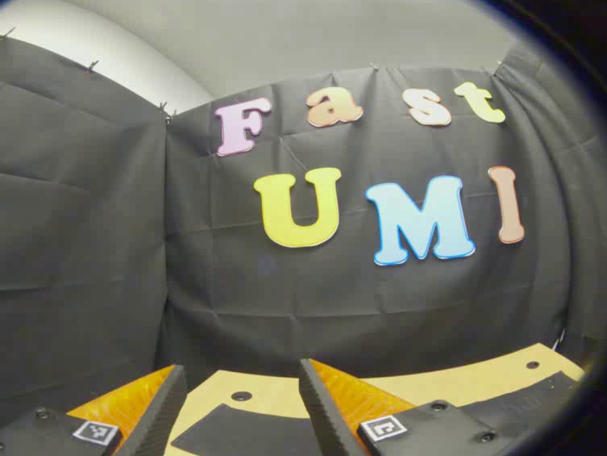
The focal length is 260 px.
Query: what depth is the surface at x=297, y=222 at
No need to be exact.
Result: approximately 96 centimeters
